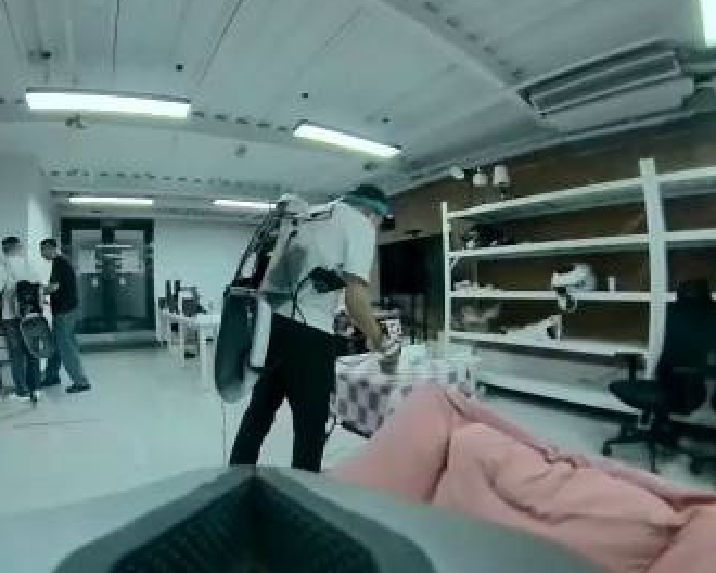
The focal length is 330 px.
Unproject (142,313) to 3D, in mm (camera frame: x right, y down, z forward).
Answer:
(-3335, 409, 4370)

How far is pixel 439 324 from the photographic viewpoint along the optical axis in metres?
4.160

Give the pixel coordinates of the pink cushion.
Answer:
(558, 502)

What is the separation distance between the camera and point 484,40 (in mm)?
2270

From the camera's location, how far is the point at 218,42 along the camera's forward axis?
75.74 inches

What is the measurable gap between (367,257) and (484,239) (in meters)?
2.582

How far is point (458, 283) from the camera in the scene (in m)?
3.743

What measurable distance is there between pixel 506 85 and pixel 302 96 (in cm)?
177.2

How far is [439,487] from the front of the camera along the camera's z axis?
0.531 m

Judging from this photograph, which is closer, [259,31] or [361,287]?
[361,287]

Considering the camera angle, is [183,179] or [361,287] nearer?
[361,287]

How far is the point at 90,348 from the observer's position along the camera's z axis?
3.996 metres

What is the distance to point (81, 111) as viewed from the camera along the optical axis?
1.986m

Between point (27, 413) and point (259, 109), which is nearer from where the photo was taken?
point (27, 413)

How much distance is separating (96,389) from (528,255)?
473.2cm

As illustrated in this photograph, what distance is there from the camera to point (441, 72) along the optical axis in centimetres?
268.4

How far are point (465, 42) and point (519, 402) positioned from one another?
2960mm

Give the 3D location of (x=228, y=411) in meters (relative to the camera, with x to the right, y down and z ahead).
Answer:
(-1.087, 1.105, 2.592)
